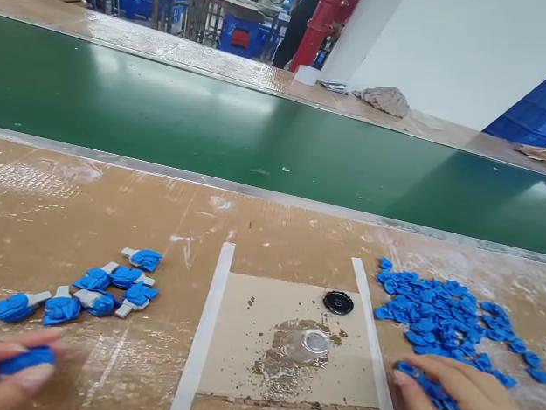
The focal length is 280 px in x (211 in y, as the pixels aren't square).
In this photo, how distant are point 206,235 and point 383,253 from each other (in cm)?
25.9

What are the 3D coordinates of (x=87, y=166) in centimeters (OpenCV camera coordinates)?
(-24.9, -6.7, 36.9)

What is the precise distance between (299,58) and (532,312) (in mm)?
1883

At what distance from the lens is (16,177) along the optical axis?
1.039 feet

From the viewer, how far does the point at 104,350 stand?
19.8 cm

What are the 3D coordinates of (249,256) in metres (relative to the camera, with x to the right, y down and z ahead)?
(-0.029, 0.083, 0.323)

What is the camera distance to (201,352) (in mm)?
217

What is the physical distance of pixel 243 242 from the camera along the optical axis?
0.341 meters

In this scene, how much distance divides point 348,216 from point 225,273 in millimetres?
260

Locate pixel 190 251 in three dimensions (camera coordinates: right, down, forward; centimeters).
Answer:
(-9.4, 7.0, 30.5)

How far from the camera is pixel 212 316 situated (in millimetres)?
248

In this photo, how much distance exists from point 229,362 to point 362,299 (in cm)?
18.1

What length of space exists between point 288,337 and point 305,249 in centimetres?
14.7

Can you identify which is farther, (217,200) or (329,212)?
(329,212)

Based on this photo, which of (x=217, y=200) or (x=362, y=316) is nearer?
(x=362, y=316)

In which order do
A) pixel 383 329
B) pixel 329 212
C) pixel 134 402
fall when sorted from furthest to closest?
pixel 329 212, pixel 383 329, pixel 134 402

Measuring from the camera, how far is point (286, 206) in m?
0.429

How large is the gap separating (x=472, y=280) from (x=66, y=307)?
1.703ft

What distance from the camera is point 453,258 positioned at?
0.459 m

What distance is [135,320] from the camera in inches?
8.88

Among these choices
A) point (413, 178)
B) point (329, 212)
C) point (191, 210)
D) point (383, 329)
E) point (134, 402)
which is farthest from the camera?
point (413, 178)

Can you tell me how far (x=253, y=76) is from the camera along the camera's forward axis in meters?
0.980
